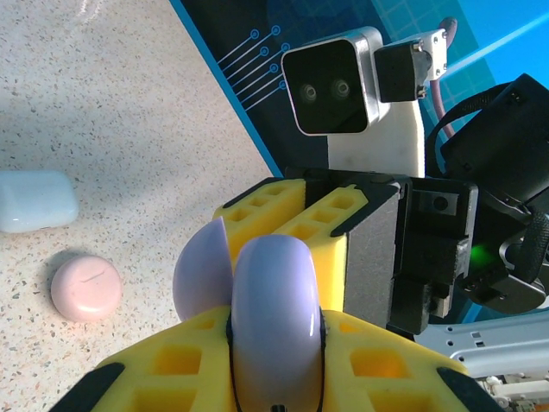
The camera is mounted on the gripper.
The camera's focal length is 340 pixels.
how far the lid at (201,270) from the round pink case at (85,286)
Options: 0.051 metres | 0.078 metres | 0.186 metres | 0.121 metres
0.186 metres
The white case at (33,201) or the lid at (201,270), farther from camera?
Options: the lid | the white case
the white case
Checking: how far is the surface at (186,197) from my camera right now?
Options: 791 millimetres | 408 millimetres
408 millimetres
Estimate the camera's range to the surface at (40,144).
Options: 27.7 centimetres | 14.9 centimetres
27.7 centimetres
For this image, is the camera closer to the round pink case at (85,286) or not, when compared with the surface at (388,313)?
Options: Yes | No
No
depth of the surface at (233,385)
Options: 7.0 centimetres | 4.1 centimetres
7.0 centimetres
